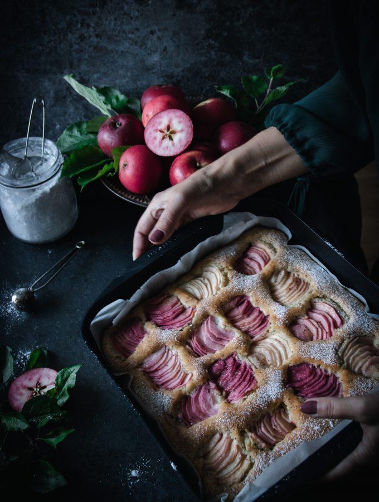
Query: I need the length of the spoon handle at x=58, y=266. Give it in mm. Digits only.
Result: 98
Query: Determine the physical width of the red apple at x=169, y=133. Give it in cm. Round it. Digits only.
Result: 7
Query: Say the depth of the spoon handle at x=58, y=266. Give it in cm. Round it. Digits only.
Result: 94
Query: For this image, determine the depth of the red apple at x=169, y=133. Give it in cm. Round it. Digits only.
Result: 93
